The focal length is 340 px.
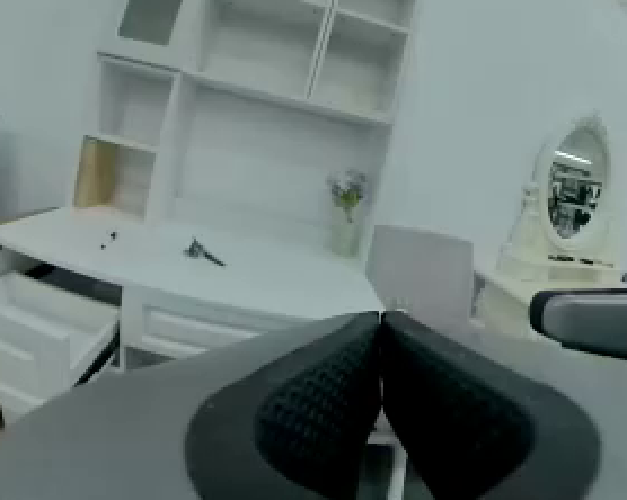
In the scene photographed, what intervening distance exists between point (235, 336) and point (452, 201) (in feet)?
3.37

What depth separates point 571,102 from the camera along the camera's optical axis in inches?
50.08

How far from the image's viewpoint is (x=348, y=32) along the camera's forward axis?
1.08 m

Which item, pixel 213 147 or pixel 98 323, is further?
pixel 213 147

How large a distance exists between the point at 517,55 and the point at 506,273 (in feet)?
3.43

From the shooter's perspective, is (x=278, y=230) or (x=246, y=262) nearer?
(x=246, y=262)

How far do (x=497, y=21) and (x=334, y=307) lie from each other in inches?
55.06

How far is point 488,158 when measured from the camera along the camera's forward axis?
4.347 feet

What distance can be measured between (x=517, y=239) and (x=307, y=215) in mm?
990

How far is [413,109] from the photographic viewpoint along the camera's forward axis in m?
1.24

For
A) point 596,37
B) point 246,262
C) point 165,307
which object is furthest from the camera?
point 596,37

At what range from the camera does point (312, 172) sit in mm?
1314

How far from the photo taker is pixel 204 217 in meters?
1.32

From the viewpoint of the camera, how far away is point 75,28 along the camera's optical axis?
110.3cm

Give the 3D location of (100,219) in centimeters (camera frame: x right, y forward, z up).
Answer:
(-68.5, 105.2, 6.6)

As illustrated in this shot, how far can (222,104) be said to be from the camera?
3.987 ft

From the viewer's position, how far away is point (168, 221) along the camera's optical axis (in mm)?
1228

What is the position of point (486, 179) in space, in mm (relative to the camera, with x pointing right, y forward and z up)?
(755, 1351, 287)

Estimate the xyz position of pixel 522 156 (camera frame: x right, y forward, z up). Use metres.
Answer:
(0.956, 1.336, 0.393)

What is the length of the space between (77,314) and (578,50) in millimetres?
2274

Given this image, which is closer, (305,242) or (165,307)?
(165,307)

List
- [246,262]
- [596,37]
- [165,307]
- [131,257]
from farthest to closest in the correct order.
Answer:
[596,37] > [246,262] > [131,257] > [165,307]

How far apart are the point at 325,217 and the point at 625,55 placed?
6.383 feet
